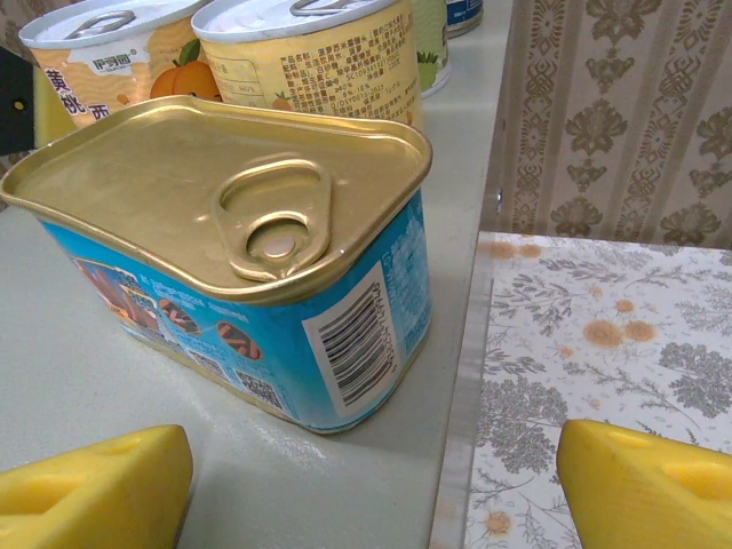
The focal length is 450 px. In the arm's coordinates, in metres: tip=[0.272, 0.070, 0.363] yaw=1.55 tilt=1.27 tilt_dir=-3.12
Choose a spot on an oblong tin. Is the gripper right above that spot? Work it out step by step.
Oblong tin: pixel (229, 264)
Spot straight below the gripper: (377, 453)
Error right in the image: about -0.017 m
Error up in the image: about 0.010 m
Image right, in the arm's axes = (cos(yaw), sin(yaw)) = (cos(1.55), sin(1.55)) = (0.021, 1.000)
Image up, in the arm's axes = (-sin(yaw), cos(yaw)) = (-1.000, 0.021)
Move = error right * image right + error up * image up = -0.017 * (0.021, 1.000) + 0.010 * (-1.000, 0.021) = (-0.010, -0.017) m
New position = tip + move = (0.272, 0.070) + (-0.010, -0.017) = (0.262, 0.053) m
Length of the move = sqrt((-0.010)^2 + (-0.017)^2) = 0.01972 m
Lined up (within 0.02 m)? 0.01972 < 0.02, so yes
